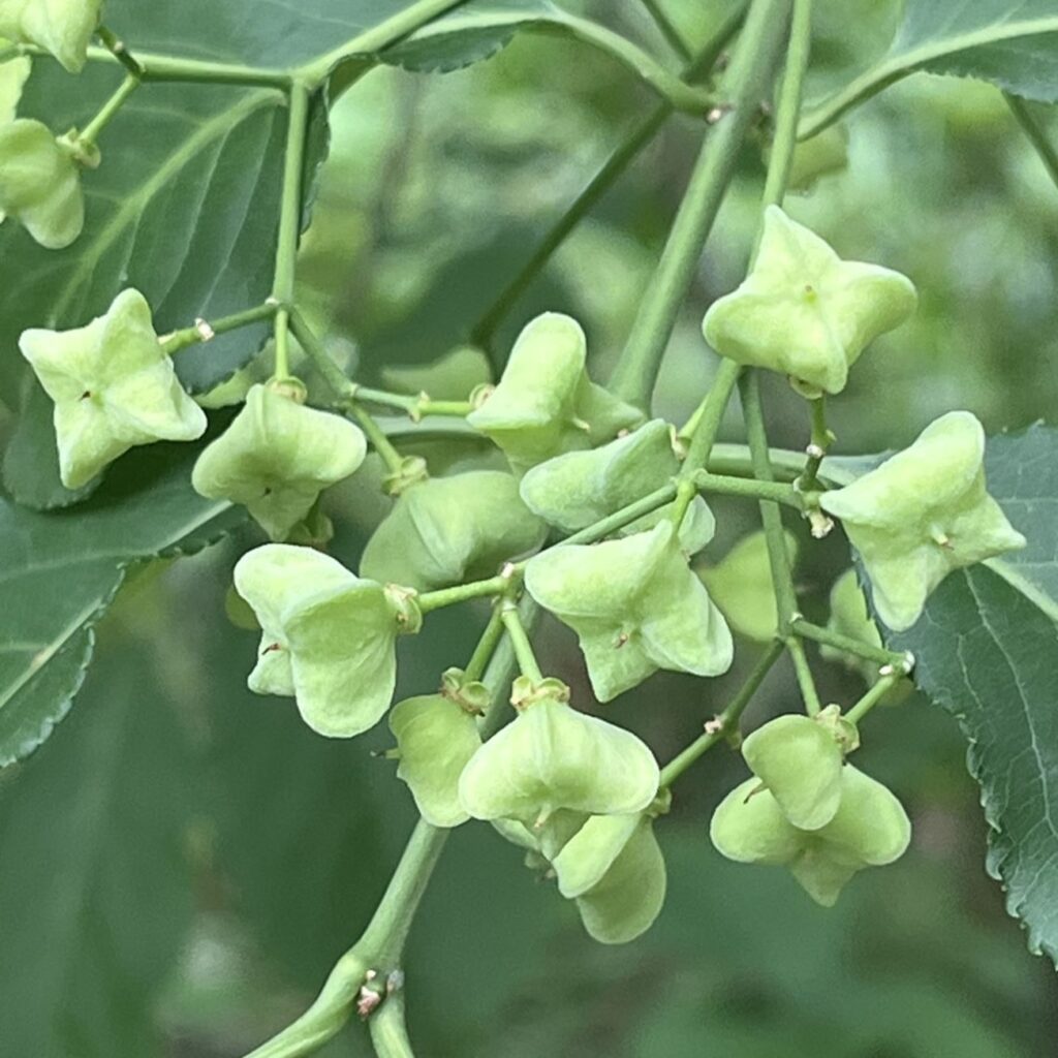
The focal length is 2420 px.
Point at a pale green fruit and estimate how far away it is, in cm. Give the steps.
Pixel: (924, 518)
Opposite edges: (875, 609), (976, 421)
Size in the image = √((976 − 875)² + (609 − 421)²) = 213 px
Physical size ≈ 1.2 cm
Depth = focal length × physical size ÷ size in the image = 2420 × 1.2 ÷ 213 = 13.6 cm
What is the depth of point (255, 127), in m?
0.185
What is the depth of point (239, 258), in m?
0.179
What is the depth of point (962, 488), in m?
0.134
